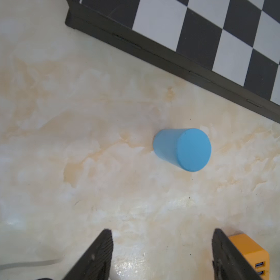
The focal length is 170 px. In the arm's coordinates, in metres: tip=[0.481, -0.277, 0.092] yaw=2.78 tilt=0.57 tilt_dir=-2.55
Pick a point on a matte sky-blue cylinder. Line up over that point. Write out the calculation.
Matte sky-blue cylinder: at (181, 148)
Going straight down, the gripper lands at: (135, 196)
Gap right in the picture ~ 0.021 m
Gap up in the picture ~ 0.045 m
Picture right, in the arm's axes = (cos(yaw), sin(yaw)) = (cos(2.78), sin(2.78)) = (-0.935, 0.354)
Picture up, in the arm's axes = (-sin(yaw), cos(yaw)) = (-0.354, -0.935)
Move = gap right * picture right + gap up * picture up = 0.021 * (-0.935, 0.354) + 0.045 * (-0.354, -0.935) = (-0.036, -0.035) m
New position = tip + move = (0.481, -0.277) + (-0.036, -0.035) = (0.445, -0.312) m
Length of the move = sqrt((-0.036)**2 + (-0.035)**2) = 0.050 m
Lined up to begin with (within 0.02 m)? 0.050 >= 0.02, so no
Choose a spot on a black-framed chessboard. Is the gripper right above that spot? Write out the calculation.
Black-framed chessboard: at (239, 40)
Going straight down, the gripper lands at: (135, 196)
Gap right in the picture ~ 0.087 m
Gap up in the picture ~ 0.135 m
Picture right, in the arm's axes = (cos(yaw), sin(yaw)) = (cos(2.78), sin(2.78)) = (-0.935, 0.354)
Picture up, in the arm's axes = (-sin(yaw), cos(yaw)) = (-0.354, -0.935)
Move = gap right * picture right + gap up * picture up = 0.087 * (-0.935, 0.354) + 0.135 * (-0.354, -0.935) = (-0.129, -0.095) m
New position = tip + move = (0.481, -0.277) + (-0.129, -0.095) = (0.352, -0.372) m
Length of the move = sqrt((-0.129)**2 + (-0.095)**2) = 0.160 m
Lined up (within 0.02 m)? 0.160 >= 0.02, so no
